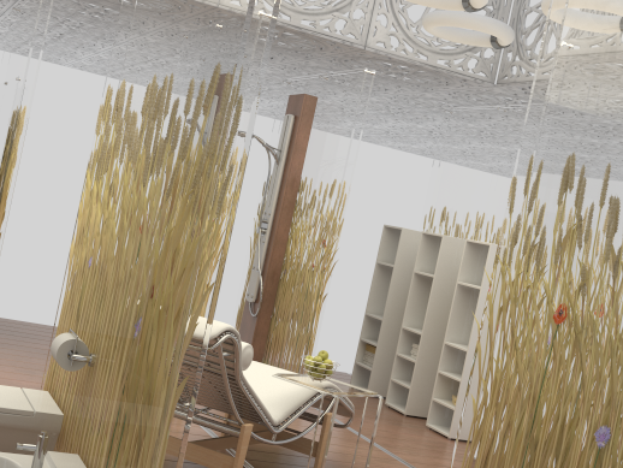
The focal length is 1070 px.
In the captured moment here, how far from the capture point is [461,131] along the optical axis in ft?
30.3

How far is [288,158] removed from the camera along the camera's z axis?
9014mm

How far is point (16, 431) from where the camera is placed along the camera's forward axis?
155 inches

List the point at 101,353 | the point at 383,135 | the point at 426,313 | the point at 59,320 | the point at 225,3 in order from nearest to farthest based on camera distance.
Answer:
the point at 225,3 → the point at 101,353 → the point at 59,320 → the point at 426,313 → the point at 383,135

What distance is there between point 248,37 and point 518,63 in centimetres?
605

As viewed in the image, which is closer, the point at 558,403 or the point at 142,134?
the point at 558,403

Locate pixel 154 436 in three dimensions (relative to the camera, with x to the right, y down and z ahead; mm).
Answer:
(-429, 552, 2903)

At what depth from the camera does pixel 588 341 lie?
3273mm

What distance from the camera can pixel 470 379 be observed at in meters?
3.82

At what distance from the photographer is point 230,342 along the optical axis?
16.0 ft

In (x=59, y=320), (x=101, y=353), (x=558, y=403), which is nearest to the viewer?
(x=558, y=403)

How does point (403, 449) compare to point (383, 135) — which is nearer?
point (403, 449)

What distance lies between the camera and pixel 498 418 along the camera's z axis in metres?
3.62

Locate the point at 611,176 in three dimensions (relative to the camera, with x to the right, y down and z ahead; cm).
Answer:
(93, -18, 333)

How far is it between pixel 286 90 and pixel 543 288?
647 centimetres

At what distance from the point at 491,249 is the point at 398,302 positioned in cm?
153

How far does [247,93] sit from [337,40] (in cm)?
560

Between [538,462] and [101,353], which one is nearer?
[538,462]

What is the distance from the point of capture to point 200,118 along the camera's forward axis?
3090 mm

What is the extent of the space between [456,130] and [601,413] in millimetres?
6345

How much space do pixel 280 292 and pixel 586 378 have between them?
581 cm

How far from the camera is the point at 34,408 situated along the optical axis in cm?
398

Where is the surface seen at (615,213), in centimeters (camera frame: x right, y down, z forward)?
(93, -6, 328)
